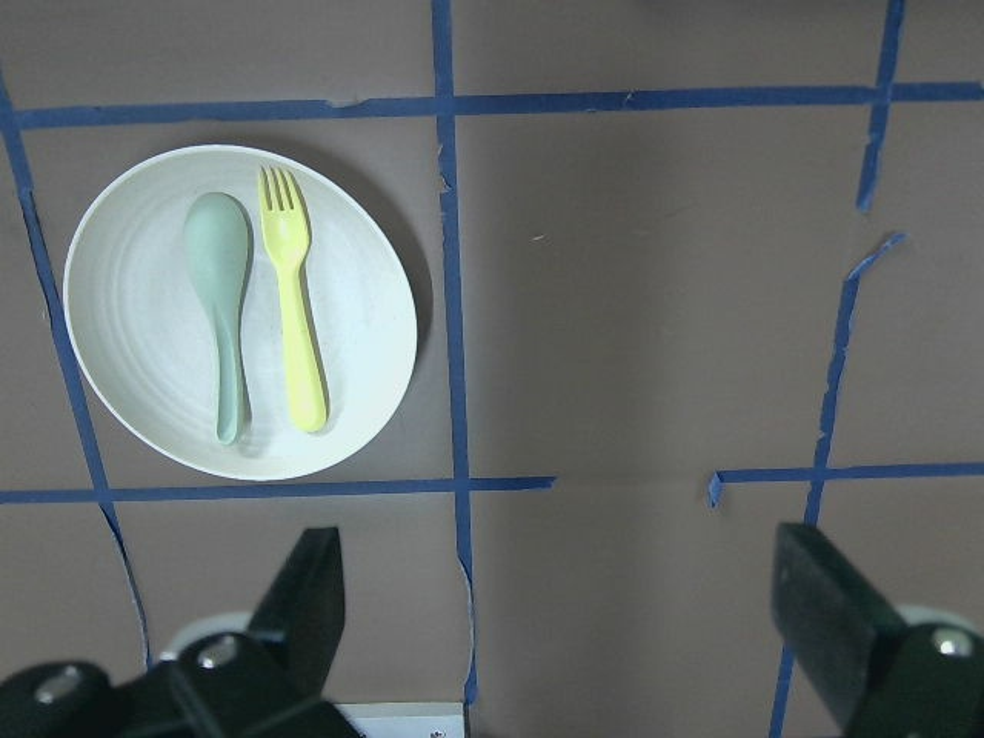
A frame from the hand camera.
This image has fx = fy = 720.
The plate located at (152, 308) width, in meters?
0.199m.
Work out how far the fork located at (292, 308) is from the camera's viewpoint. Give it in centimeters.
42.1cm.
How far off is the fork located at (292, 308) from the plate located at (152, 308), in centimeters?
8.6cm.
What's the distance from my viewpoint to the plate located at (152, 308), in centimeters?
42.8cm.
